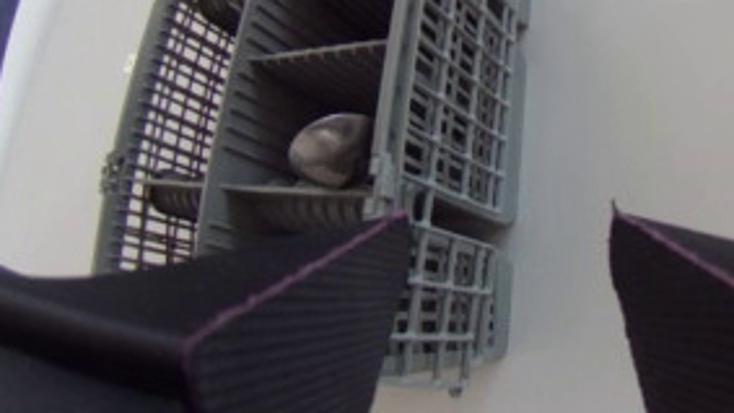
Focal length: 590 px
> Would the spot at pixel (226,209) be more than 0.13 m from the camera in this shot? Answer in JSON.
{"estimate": true}
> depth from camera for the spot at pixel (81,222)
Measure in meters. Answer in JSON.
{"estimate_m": 0.491}
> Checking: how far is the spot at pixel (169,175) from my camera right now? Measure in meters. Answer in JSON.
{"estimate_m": 0.272}
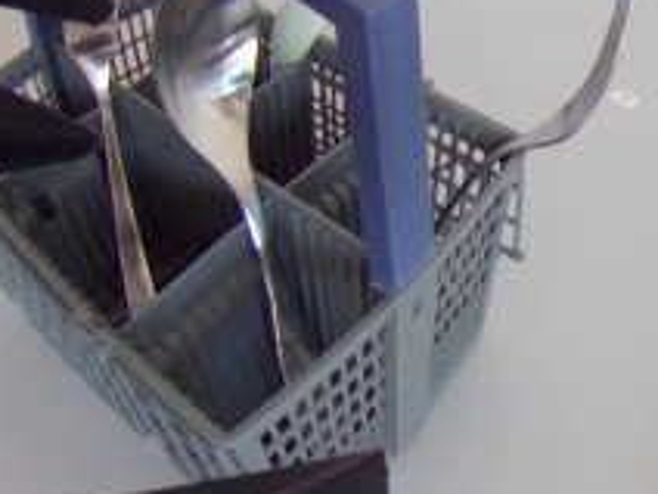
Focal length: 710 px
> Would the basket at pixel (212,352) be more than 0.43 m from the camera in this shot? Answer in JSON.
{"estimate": false}
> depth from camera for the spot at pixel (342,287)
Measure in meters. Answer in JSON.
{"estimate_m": 0.233}
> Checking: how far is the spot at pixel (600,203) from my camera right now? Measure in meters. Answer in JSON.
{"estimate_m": 0.380}
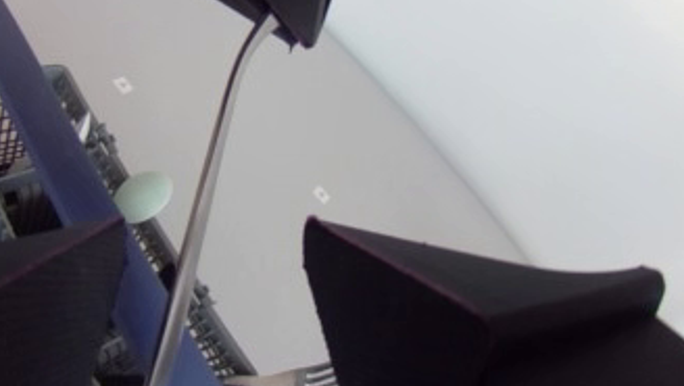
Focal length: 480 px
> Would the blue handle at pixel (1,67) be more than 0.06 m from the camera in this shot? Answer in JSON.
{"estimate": true}
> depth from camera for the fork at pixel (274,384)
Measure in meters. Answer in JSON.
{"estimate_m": 0.225}
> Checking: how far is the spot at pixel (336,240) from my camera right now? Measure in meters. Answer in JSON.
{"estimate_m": 0.103}
